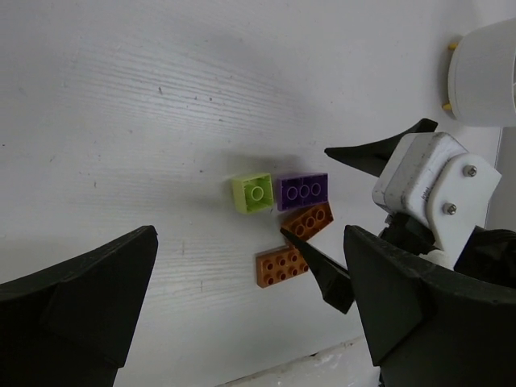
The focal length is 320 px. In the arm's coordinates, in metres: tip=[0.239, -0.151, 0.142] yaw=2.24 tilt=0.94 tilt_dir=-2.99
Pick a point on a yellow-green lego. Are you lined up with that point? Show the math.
Yellow-green lego: pixel (253, 197)
Spot straight below the gripper: (162, 203)
Gap right in the picture ≈ 0.077 m
Gap up in the picture ≈ 0.002 m
Picture right, in the arm's axes = (cos(yaw), sin(yaw)) = (cos(2.24), sin(2.24)) = (-0.620, 0.784)
Picture up, in the arm's axes = (-sin(yaw), cos(yaw)) = (-0.784, -0.620)
Move = gap right × picture right + gap up × picture up = 0.077 × (-0.620, 0.784) + 0.002 × (-0.784, -0.620) = (-0.049, 0.059) m
Target = tip + move = (0.239, -0.151) + (-0.049, 0.059) = (0.190, -0.092) m
Length of the move = √((-0.049)² + 0.059²) = 0.077 m
Lined up (within 0.02 m)? 0.077 ≥ 0.02, so no
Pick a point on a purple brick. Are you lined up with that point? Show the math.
Purple brick: pixel (298, 191)
Spot straight below the gripper: (162, 203)
Gap right in the picture ≈ 0.129 m
Gap up in the picture ≈ 0.004 m
Picture right, in the arm's axes = (cos(yaw), sin(yaw)) = (cos(2.24), sin(2.24)) = (-0.620, 0.784)
Picture up, in the arm's axes = (-sin(yaw), cos(yaw)) = (-0.784, -0.620)
Move = gap right × picture right + gap up × picture up = 0.129 × (-0.620, 0.784) + 0.004 × (-0.784, -0.620) = (-0.083, 0.099) m
Target = tip + move = (0.239, -0.151) + (-0.083, 0.099) = (0.156, -0.052) m
Length of the move = √((-0.083)² + 0.099²) = 0.129 m
Lined up (within 0.02 m)? 0.129 ≥ 0.02, so no
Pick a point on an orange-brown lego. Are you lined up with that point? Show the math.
Orange-brown lego: pixel (280, 265)
Spot straight below the gripper: (162, 203)
Gap right in the picture ≈ 0.115 m
Gap up in the picture ≈ -0.073 m
Picture right, in the arm's axes = (cos(yaw), sin(yaw)) = (cos(2.24), sin(2.24)) = (-0.620, 0.784)
Picture up, in the arm's axes = (-sin(yaw), cos(yaw)) = (-0.784, -0.620)
Move = gap right × picture right + gap up × picture up = 0.115 × (-0.620, 0.784) + (-0.073) × (-0.784, -0.620) = (-0.014, 0.135) m
Target = tip + move = (0.239, -0.151) + (-0.014, 0.135) = (0.225, -0.016) m
Length of the move = √((-0.014)² + 0.135²) = 0.136 m
Lined up (within 0.02 m)? 0.136 ≥ 0.02, so no
